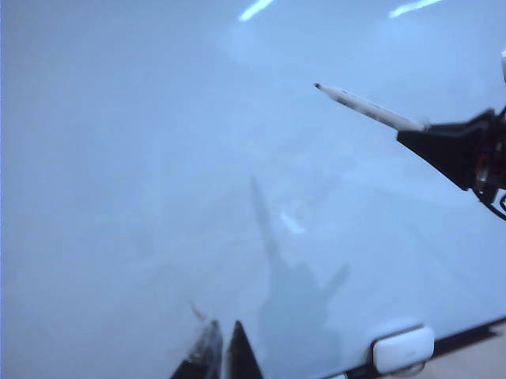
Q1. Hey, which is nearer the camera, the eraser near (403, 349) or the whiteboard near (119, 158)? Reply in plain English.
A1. That would be the whiteboard.

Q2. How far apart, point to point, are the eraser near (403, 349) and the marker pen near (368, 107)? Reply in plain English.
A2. 49.0 centimeters

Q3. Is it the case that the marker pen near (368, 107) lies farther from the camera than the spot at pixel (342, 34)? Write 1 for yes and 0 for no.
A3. 0

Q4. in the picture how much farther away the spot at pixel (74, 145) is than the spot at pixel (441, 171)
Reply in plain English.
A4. 10.2 centimeters farther.

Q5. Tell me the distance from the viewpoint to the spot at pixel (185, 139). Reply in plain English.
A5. 48.8 centimeters.

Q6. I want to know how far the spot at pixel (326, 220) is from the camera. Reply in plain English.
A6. 58.6 centimeters or so.

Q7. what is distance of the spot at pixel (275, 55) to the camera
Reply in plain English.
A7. Looks like 50.5 centimeters.

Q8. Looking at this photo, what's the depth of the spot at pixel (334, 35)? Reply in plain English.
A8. Approximately 52.7 centimeters.

